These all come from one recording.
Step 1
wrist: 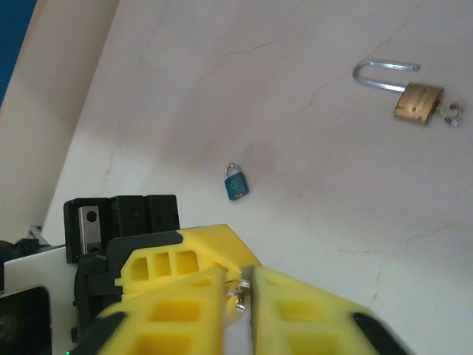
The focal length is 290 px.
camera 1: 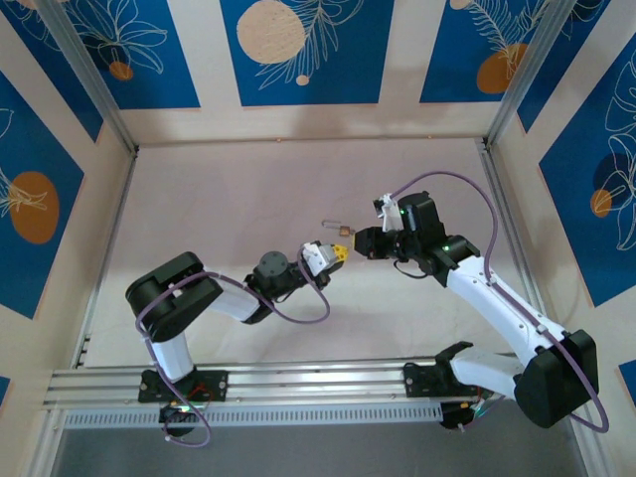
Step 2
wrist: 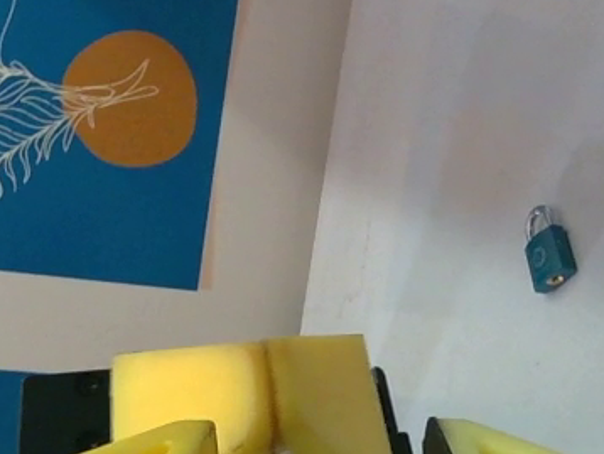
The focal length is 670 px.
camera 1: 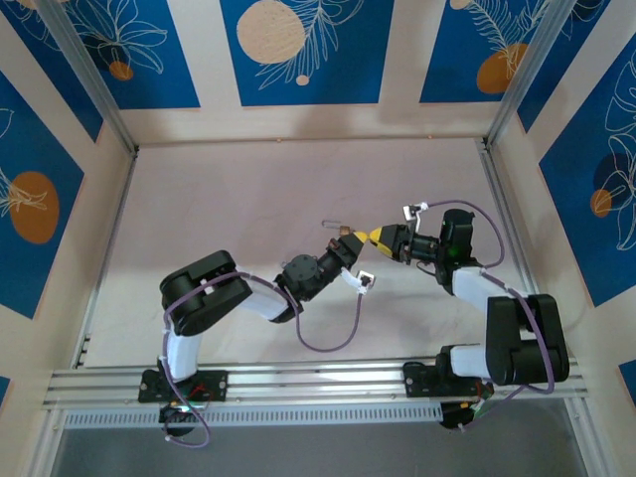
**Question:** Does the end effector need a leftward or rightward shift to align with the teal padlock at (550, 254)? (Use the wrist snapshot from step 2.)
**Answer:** Right

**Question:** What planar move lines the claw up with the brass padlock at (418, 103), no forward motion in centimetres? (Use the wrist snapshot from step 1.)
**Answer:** 14.3 centimeters to the right and 2.2 centimeters up

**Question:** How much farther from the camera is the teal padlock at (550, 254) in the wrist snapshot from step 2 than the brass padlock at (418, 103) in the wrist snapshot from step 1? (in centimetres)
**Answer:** 8.3 centimeters

